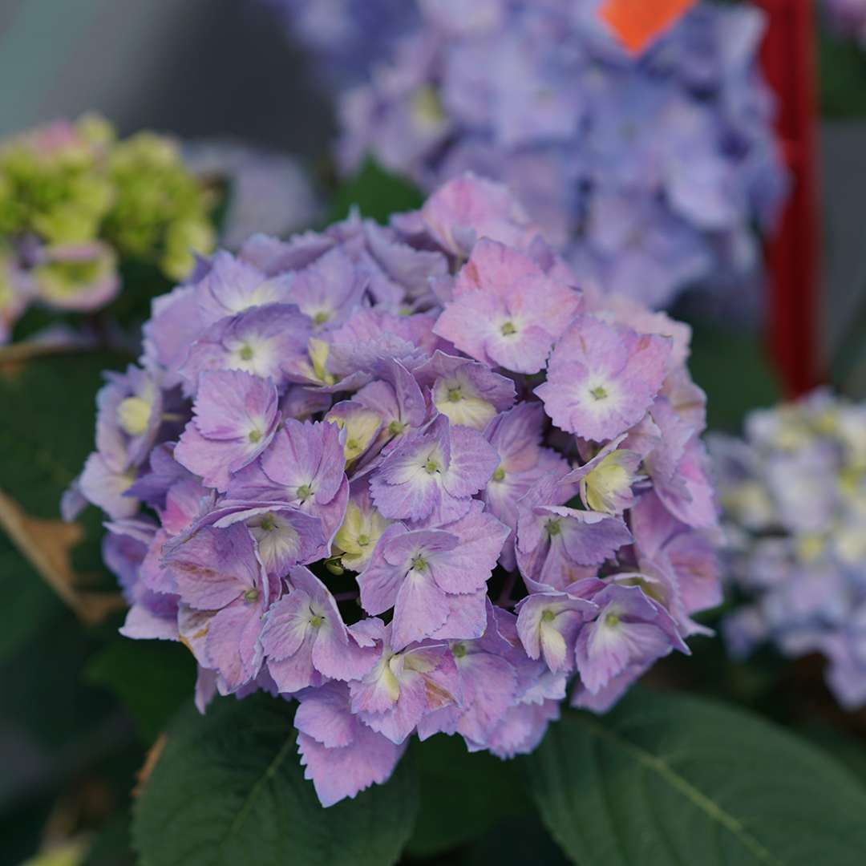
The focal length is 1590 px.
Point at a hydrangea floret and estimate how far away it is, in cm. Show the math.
Position in the image: (406, 482)
Endpoints: (95, 455), (713, 518)
Size in pixels = sqrt((713 - 95)^2 + (518 - 455)^2) = 621 px
True size ≈ 14.5 cm
Distance from the camera = focal length * true size / size in pixels = 1590 * 14.5 / 621 = 37.1 cm
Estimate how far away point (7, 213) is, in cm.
50.4
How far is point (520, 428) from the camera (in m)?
0.372
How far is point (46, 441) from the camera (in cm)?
47.4
